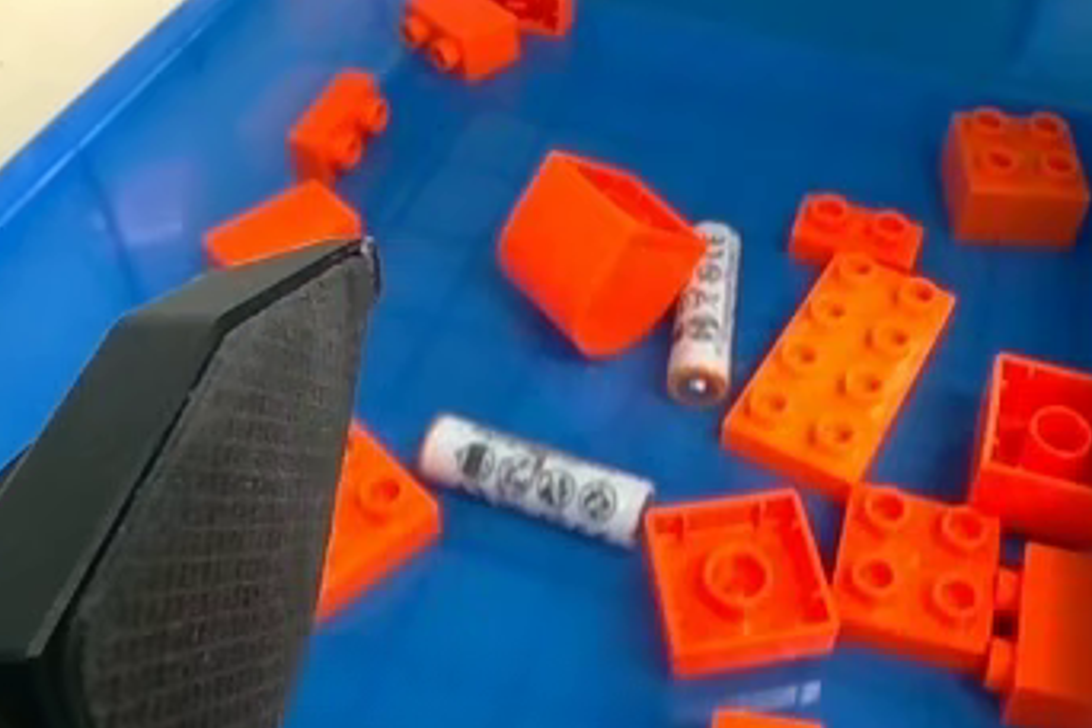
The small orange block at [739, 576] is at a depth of 23.1 cm.
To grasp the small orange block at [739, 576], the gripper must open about 2.9 cm.
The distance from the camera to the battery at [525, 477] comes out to 24.5 cm.
